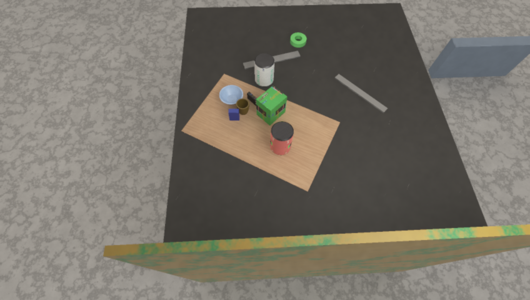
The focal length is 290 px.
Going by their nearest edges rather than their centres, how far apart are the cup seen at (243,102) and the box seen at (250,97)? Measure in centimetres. 2.7
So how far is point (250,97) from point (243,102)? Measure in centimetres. 3.7
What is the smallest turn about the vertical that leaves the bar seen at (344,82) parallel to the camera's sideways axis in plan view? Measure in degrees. 45
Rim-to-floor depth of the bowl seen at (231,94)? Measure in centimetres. 2.5
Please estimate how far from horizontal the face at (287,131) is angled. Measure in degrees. 0
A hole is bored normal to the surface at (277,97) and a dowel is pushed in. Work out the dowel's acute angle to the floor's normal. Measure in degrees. 0
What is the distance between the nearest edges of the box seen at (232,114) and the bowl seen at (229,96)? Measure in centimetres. 3.6
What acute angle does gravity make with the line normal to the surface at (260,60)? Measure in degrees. 1
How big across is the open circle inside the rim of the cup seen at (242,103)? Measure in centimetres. 4.1
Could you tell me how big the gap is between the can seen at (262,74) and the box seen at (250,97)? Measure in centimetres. 6.5
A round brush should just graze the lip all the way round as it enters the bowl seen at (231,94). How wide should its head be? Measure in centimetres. 8.2
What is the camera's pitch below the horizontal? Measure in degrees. 63
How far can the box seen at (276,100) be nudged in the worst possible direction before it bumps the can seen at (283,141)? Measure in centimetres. 5.5
